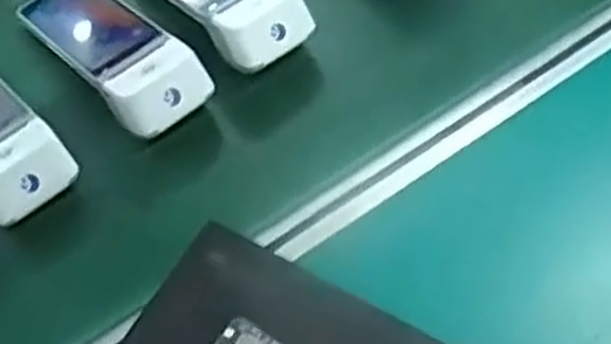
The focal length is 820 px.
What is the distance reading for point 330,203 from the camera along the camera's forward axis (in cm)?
66.8

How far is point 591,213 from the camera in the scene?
678 millimetres

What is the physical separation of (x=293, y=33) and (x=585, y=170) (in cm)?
27.5

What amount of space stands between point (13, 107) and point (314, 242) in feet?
0.916

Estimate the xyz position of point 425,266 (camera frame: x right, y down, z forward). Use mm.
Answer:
(90, 71, 628)

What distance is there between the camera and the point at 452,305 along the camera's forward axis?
1.984 feet

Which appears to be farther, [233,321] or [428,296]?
[428,296]

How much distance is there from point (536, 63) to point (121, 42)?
1.229 feet

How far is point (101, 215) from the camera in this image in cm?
69.0

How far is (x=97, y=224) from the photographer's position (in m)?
0.689

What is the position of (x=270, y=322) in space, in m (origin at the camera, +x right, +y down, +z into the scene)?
(-0.023, 0.100, 0.547)

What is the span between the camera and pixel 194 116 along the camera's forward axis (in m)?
0.720

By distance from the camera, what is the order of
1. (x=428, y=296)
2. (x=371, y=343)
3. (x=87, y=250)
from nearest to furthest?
(x=371, y=343) < (x=428, y=296) < (x=87, y=250)

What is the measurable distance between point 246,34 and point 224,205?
0.511 ft

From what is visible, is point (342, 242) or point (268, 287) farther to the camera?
point (342, 242)

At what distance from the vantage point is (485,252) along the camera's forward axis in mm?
644

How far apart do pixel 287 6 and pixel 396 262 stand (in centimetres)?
25.6

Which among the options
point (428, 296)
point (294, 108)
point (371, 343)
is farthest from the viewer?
point (294, 108)

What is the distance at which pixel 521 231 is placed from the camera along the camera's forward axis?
65.9cm

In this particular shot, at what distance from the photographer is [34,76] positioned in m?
0.769

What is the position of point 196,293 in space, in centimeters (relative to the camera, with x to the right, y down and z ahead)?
(-7.5, 8.3, 55.9)

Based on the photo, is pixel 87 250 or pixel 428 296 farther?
pixel 87 250

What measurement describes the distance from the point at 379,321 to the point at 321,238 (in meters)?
0.124
